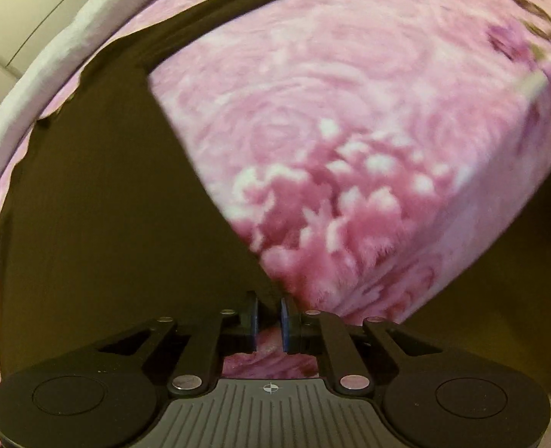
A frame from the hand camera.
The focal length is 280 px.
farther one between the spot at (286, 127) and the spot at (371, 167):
The spot at (286, 127).
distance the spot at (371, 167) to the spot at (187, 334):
13.4cm.
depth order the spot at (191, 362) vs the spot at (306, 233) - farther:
The spot at (306, 233).
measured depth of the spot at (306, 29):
22.7cm.
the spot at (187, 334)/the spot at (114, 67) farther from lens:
The spot at (114, 67).
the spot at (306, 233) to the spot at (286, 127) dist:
7.9cm.
